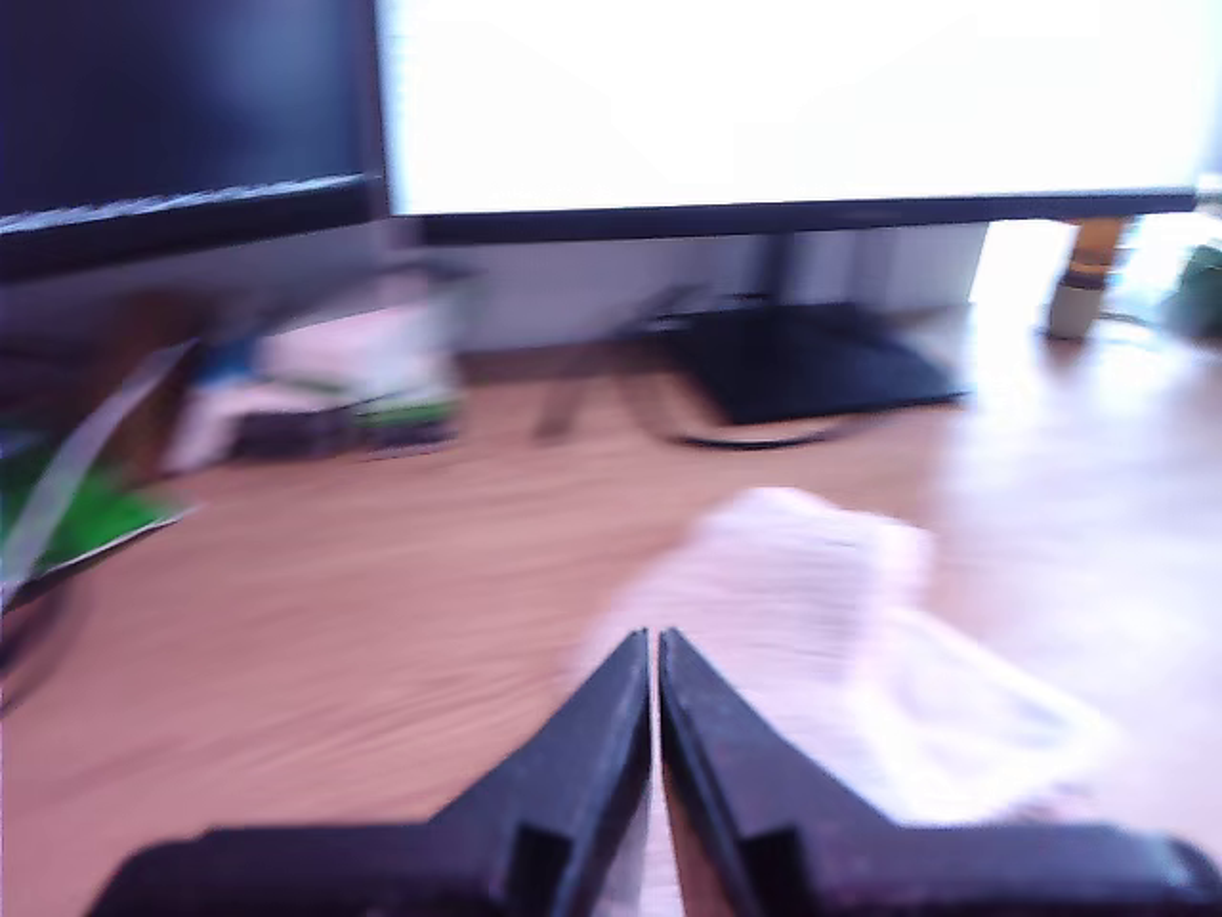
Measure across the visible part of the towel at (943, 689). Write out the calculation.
Physical span ≈ 18.5 cm
Endpoints: (648, 569), (1104, 755)
Span in the image = √((1104 - 648)² + (755 - 569)²) = 492 px
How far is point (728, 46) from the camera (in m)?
0.457
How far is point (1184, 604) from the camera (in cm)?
38.1
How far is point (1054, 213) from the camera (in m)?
0.558
